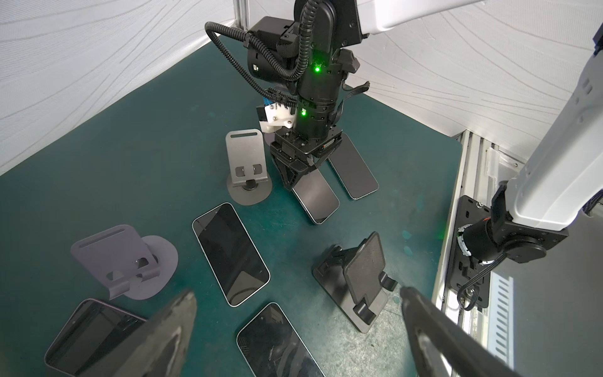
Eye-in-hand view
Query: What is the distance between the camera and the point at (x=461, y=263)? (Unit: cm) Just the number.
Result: 38.3
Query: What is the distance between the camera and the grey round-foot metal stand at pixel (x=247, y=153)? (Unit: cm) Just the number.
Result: 33.8
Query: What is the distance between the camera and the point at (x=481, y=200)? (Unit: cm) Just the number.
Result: 45.9
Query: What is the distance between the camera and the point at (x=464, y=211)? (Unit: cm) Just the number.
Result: 43.6
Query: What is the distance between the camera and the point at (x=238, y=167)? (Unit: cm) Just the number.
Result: 34.6
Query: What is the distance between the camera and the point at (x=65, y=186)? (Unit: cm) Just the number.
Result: 35.9
